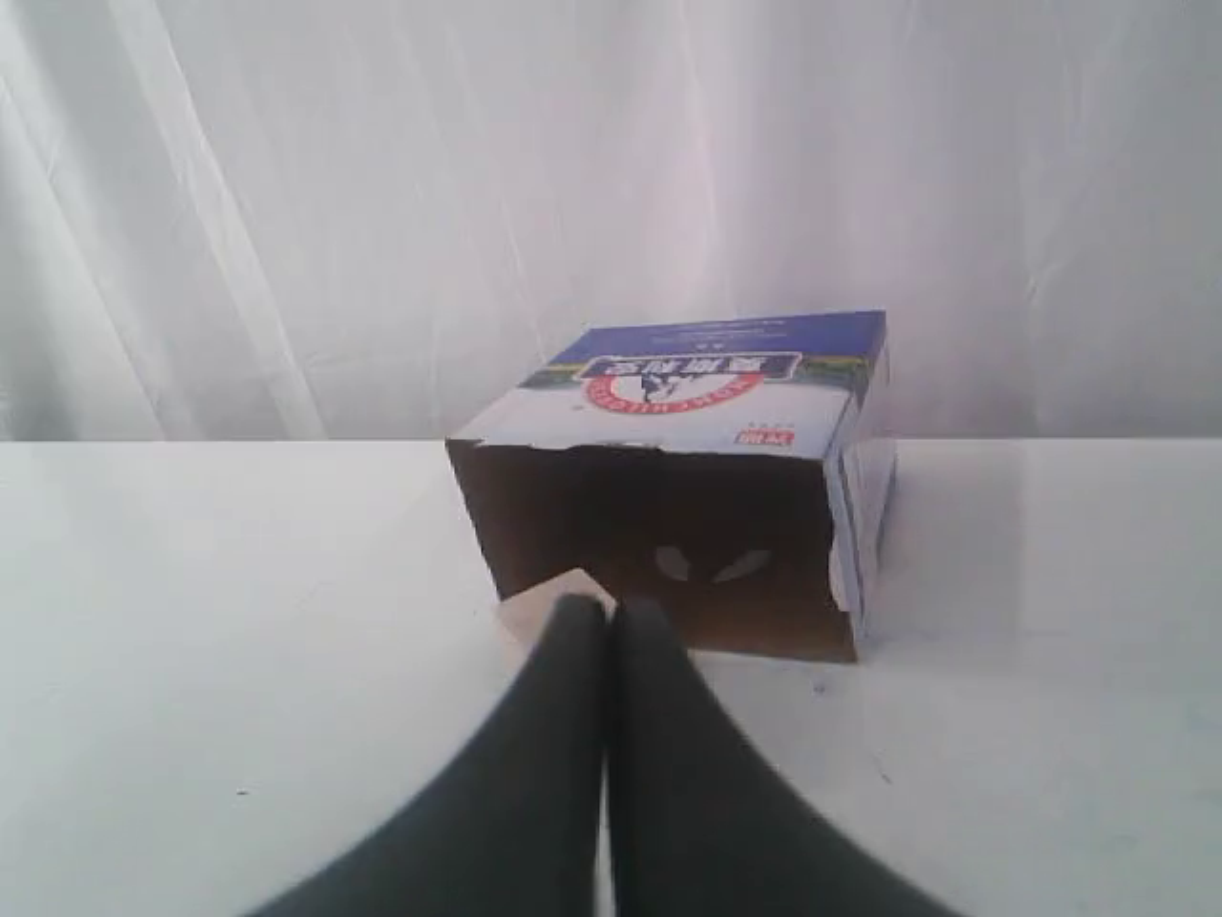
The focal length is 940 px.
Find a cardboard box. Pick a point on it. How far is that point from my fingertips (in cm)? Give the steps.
Where the fingertips would meet: pixel (604, 669), depth ≈ 12.0 cm
Cardboard box: pixel (707, 463), depth ≈ 51.2 cm
Forward = object depth - fingertip depth = 51.2 - 12.0 = 39.2 cm
Right of the fingertips ≈ 5.4 cm
Down from the fingertips ≈ -0.8 cm
Distance = √(forward² + right² + down²) = √(39.2² + 5.4² + (-0.8)²) = 39.6 cm
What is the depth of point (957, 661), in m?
0.520
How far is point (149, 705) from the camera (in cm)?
63.3
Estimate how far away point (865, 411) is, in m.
0.581
